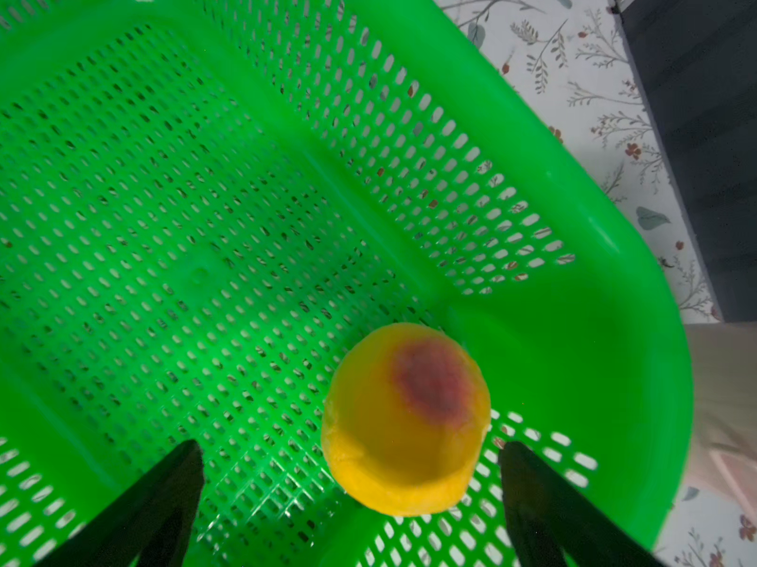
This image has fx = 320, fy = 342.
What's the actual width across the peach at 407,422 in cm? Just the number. 6.2
